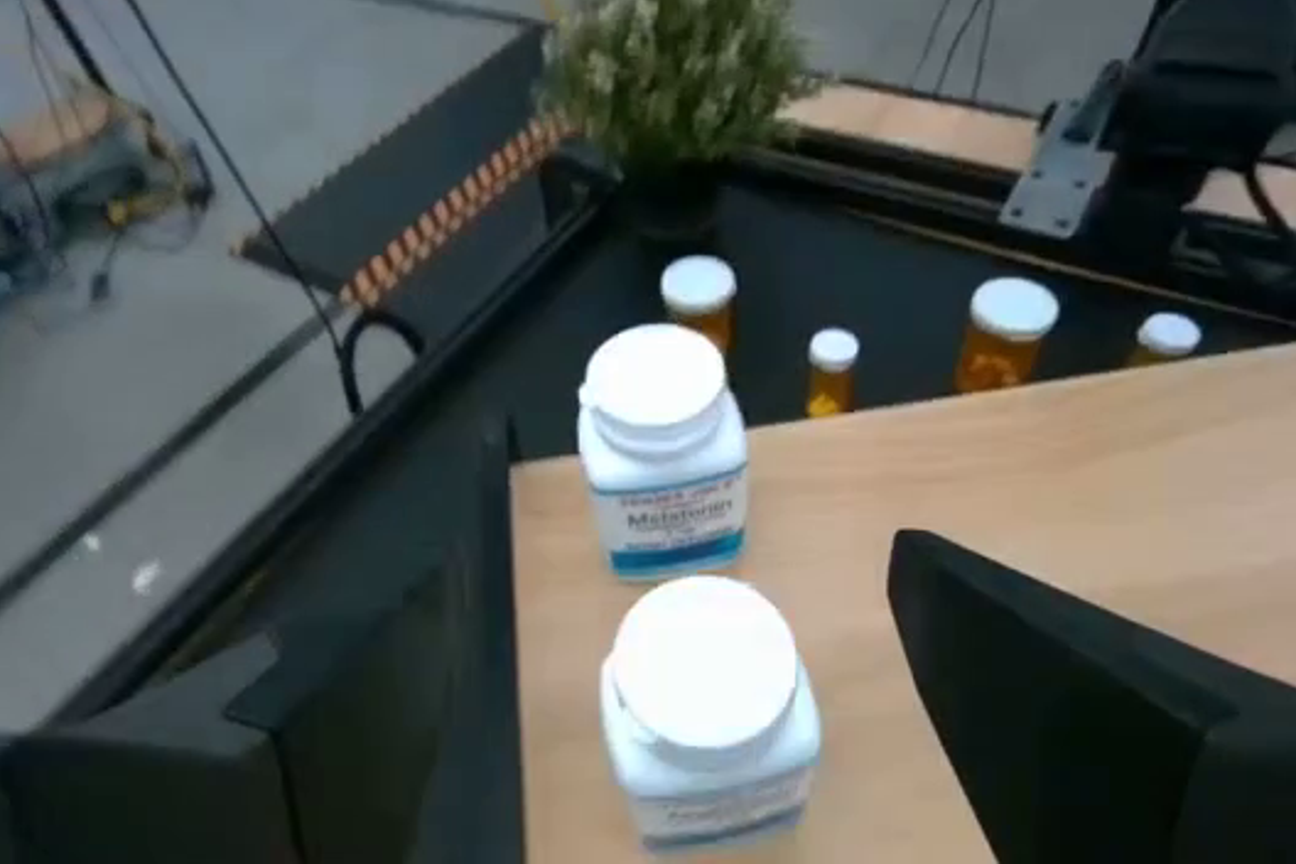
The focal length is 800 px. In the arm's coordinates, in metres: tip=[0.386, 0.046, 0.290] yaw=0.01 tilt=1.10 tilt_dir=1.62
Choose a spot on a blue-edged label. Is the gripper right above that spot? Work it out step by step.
Blue-edged label: at (673, 528)
Spot straight below the gripper: (683, 750)
Gap right in the image ≈ 0.003 m
Gap up in the image ≈ 0.086 m
Image right, in the arm's axes = (cos(yaw), sin(yaw)) = (cos(0.01), sin(0.01)) = (1.000, 0.010)
Image up, in the arm's axes = (-sin(yaw), cos(yaw)) = (-0.010, 1.000)
Move = gap right · image right + gap up · image up = 0.003 · (1.000, 0.010) + 0.086 · (-0.010, 1.000) = (0.002, 0.086) m
Target = tip + move = (0.386, 0.046) + (0.002, 0.086) = (0.388, 0.132) m
Distance to move = √(0.002² + 0.086²) = 0.086 m
Lined up (within 0.02 m)? 0.086 ≥ 0.02, so no
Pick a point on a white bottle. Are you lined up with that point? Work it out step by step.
White bottle: at (661, 430)
Spot straight below the gripper: (683, 750)
Gap right in the image ≈ 0.000 m
Gap up in the image ≈ 0.085 m
Image right, in the arm's axes = (cos(yaw), sin(yaw)) = (cos(0.01), sin(0.01)) = (1.000, 0.010)
Image up, in the arm's axes = (-sin(yaw), cos(yaw)) = (-0.010, 1.000)
Move = gap right · image right + gap up · image up = 0.000 · (1.000, 0.010) + 0.085 · (-0.010, 1.000) = (-0.001, 0.085) m
Target = tip + move = (0.386, 0.046) + (-0.001, 0.085) = (0.385, 0.131) m
Distance to move = √((-0.001)² + 0.085²) = 0.085 m
Lined up (within 0.02 m)? 0.085 ≥ 0.02, so no
